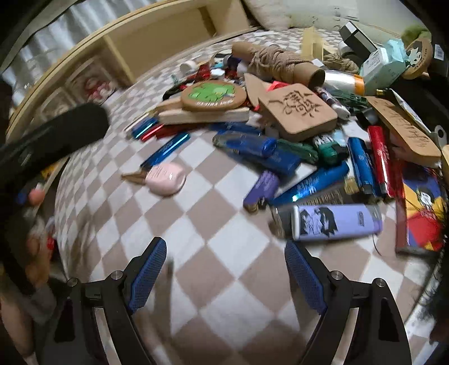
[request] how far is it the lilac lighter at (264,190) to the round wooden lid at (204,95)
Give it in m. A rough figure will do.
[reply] 0.17 m or so.
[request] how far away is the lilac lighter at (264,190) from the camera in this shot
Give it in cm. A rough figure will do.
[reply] That's 14 cm.
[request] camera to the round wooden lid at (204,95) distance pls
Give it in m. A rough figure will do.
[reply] Roughly 0.22 m.
